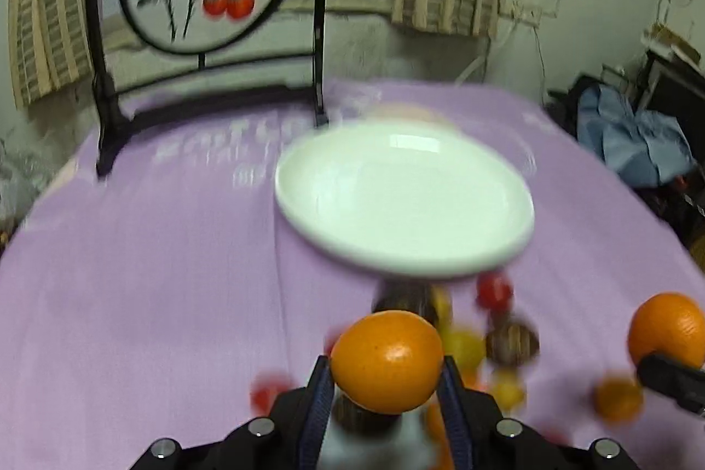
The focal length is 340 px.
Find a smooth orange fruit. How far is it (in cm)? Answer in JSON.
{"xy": [385, 361], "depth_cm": 9.9}
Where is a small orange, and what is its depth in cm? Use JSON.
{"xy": [619, 396], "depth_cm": 17.8}
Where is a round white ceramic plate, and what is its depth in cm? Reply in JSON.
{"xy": [409, 198], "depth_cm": 33.6}
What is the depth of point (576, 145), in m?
0.481
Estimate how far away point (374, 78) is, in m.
1.011
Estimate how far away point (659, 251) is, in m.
0.328
